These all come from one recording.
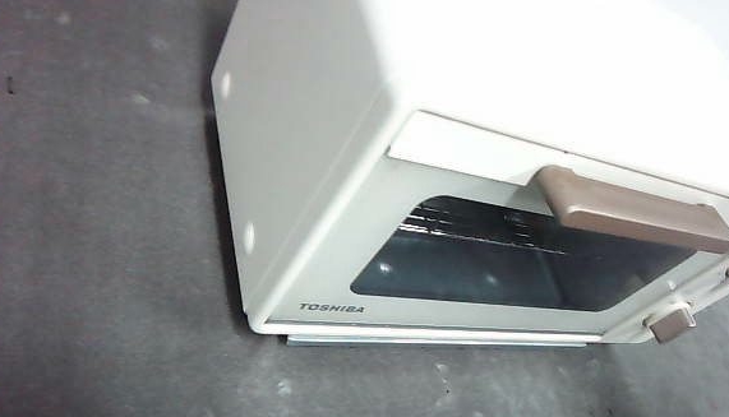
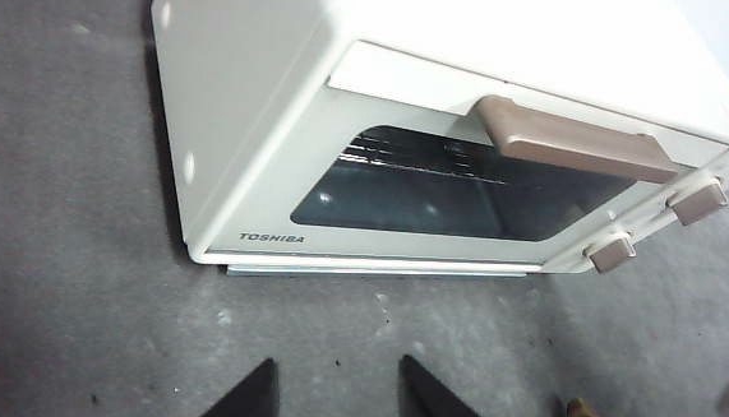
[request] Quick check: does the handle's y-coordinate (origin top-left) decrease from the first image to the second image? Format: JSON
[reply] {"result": "yes"}
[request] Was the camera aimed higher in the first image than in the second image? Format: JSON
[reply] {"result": "yes"}
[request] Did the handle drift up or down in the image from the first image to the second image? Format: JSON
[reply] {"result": "up"}
